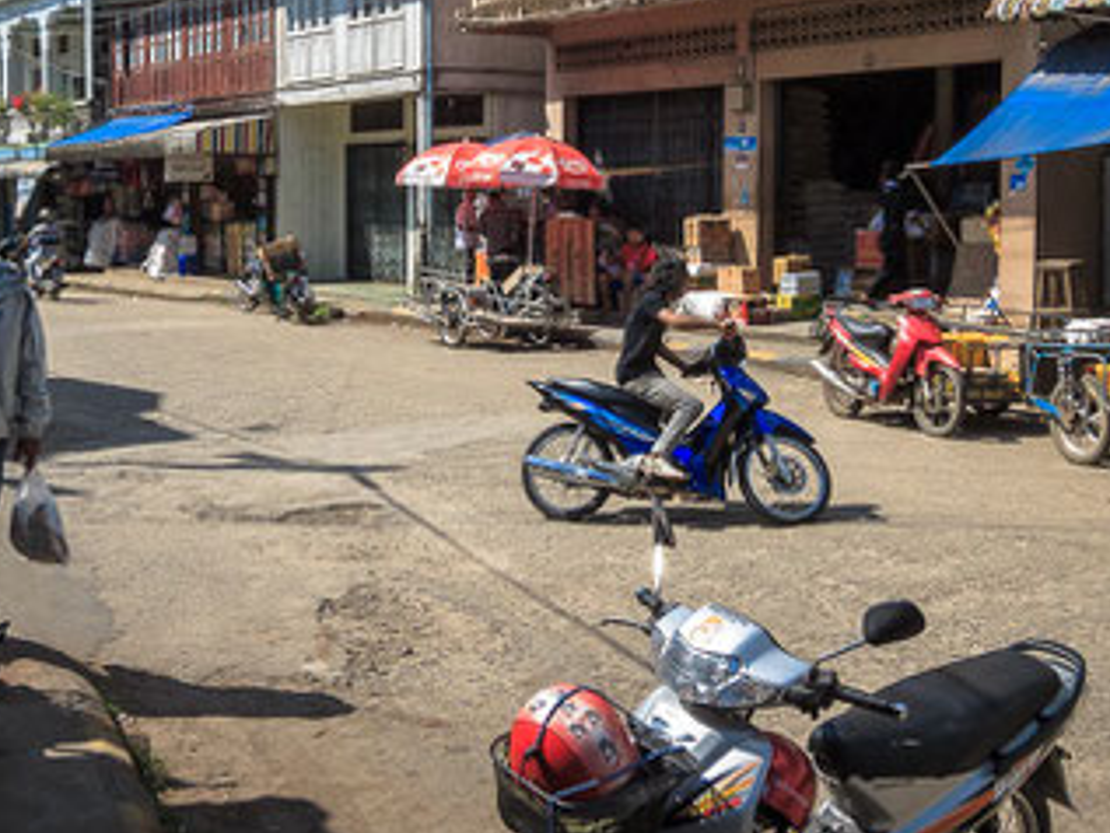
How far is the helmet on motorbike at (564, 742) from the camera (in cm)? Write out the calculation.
Edges: (504, 747), (640, 748)
True span ≈ 25.9 cm
Span in pixels = √((640 - 504)² + (748 - 747)²) = 136 px
Focal length ≈ 1450 px
Depth = focal length × true span / span in pixels = 1450 × 25.9 / 136 = 276.1 cm
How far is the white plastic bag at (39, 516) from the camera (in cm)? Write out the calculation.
Edges: (24, 471), (46, 565)
True span ≈ 32.8 cm
Span in pixels = √((46 - 24)² + (565 - 471)²) = 97 px
Depth = focal length × true span / span in pixels = 1450 × 32.8 / 97 = 490.3 cm
